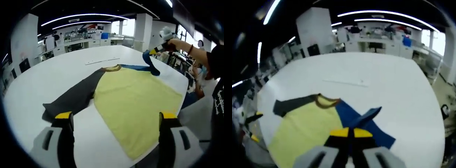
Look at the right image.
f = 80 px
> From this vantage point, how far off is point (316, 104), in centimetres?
33.3 centimetres
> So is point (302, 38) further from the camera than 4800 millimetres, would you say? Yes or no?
No
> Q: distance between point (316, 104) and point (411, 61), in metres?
0.933 metres
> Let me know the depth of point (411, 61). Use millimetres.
569 millimetres
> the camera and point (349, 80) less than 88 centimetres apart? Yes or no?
Yes
